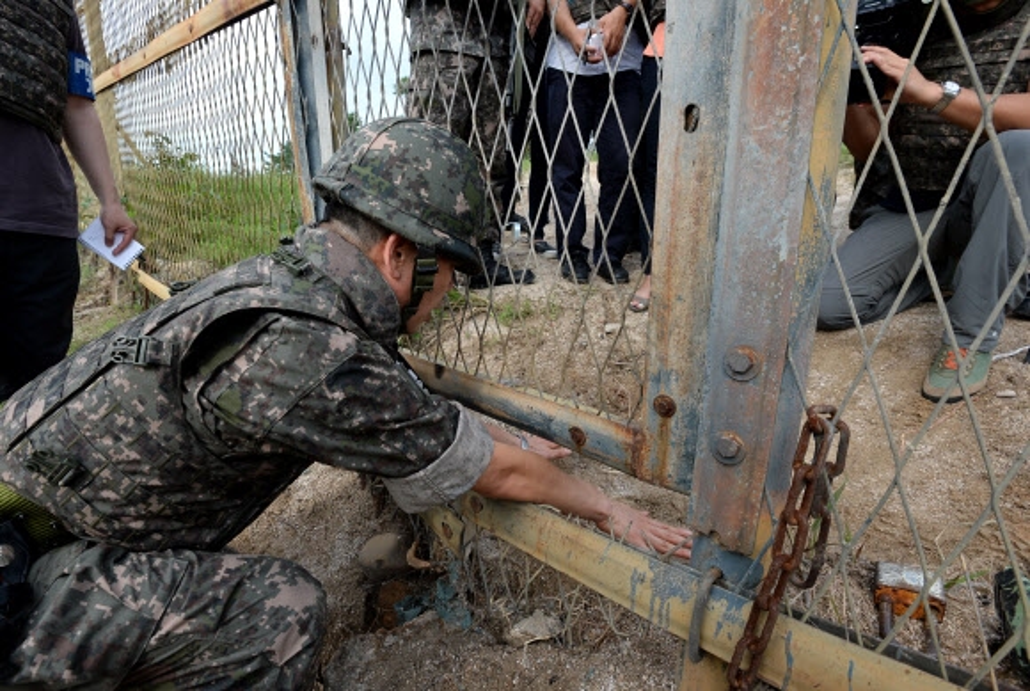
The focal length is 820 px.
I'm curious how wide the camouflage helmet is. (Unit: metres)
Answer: 0.20 metres
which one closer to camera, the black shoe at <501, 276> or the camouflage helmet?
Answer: the camouflage helmet
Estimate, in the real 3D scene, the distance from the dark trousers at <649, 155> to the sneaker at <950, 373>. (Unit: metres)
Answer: 1.16 metres
